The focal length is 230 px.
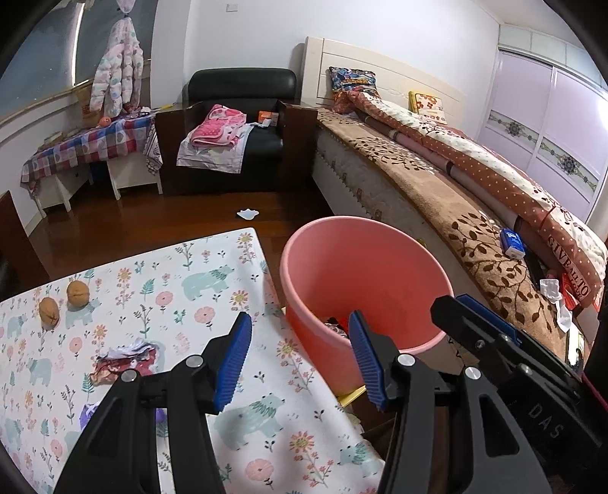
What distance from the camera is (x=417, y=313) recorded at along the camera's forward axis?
316 millimetres

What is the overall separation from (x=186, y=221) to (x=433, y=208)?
1120 mm

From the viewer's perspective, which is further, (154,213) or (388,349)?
(154,213)

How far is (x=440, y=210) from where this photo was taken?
19.33 inches

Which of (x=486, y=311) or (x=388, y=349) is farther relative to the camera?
(x=486, y=311)

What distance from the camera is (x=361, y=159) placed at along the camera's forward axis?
2.660 ft

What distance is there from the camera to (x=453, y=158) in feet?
2.07

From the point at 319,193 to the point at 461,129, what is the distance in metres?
2.00

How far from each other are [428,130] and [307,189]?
83.0 cm

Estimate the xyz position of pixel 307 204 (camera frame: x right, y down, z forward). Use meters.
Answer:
(0.030, -0.311, 1.341)

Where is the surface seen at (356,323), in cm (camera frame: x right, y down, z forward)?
(2.6, 3.2, 10.8)

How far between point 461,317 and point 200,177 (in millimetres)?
1397

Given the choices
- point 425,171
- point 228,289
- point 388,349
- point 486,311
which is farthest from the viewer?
point 425,171

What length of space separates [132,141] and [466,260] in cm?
159.6

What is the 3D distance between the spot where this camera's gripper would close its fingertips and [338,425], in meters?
0.12

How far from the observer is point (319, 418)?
0.547 ft

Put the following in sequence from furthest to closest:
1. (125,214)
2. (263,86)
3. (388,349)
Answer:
(263,86) → (125,214) → (388,349)

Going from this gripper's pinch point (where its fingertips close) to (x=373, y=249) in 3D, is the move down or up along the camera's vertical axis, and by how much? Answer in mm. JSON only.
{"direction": "up", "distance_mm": 48}

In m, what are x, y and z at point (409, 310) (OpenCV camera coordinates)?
(0.172, 0.084, 0.339)

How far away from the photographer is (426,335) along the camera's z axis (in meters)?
0.25

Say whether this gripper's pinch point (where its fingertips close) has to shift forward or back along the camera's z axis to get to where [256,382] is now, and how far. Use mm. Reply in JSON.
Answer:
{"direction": "forward", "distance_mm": 61}

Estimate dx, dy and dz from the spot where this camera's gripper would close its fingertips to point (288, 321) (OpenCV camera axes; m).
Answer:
(-0.014, 0.031, 0.105)

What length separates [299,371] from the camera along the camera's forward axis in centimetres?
19.7

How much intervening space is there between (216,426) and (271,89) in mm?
1819

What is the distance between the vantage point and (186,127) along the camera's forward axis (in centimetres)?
102.5

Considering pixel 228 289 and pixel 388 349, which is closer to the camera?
pixel 388 349

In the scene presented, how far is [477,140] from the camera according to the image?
202.3cm
